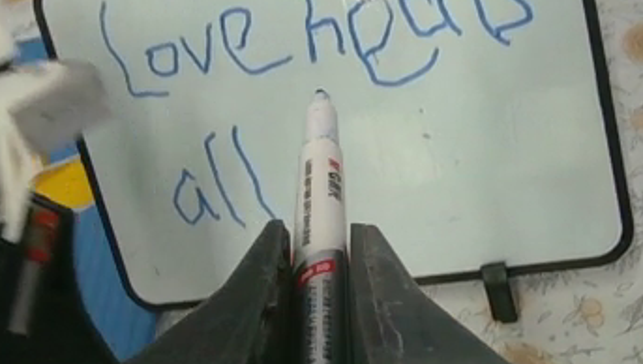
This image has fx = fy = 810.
### Next: the surface at x=284, y=77 or the surface at x=218, y=329, which is closer to the camera?
surface at x=218, y=329

### Report the depth value at the surface at x=85, y=77. [metres] No need to be exact. Leave out the unit.
0.33

### Determine whether the surface at x=139, y=154 is positioned farther from the camera than the surface at x=478, y=47. (Y/N)
Y.

### So is the surface at x=424, y=137 further from the camera than 0.2 m, would you say? (Y/N)
Y.

### What depth does the camera see the surface at x=548, y=224 at (metres)? No need to be exact. Leave out the unit.
0.41

